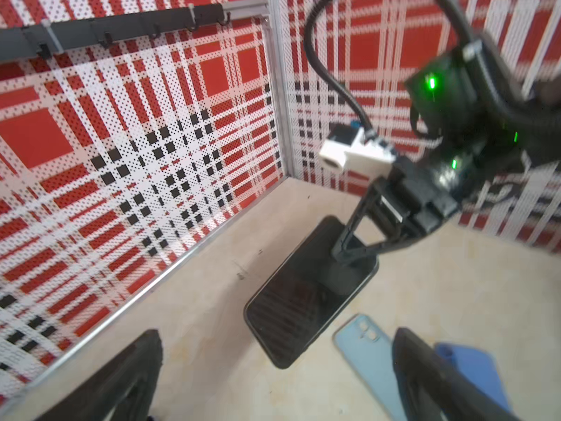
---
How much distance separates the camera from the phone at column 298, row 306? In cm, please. 25.3 centimeters.
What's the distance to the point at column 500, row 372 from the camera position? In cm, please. 34.3 centimeters.
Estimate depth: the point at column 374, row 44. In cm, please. 52.4 centimeters.
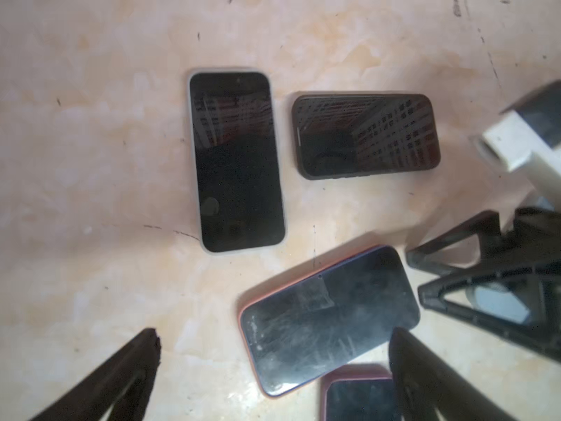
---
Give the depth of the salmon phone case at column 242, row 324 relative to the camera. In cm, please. 19.4 centimeters.
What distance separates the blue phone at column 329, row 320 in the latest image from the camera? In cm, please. 20.5 centimeters.
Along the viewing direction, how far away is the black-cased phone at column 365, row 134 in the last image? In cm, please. 22.8 centimeters.
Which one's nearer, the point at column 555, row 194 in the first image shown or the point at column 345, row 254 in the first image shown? The point at column 345, row 254 in the first image shown.
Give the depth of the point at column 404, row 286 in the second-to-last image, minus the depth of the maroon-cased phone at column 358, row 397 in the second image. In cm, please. 25.7 centimeters.
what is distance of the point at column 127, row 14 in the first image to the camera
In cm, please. 37.7 centimeters.
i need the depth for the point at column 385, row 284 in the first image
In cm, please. 47.3 centimeters.
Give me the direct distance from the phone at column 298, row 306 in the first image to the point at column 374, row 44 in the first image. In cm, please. 54.9 centimeters.
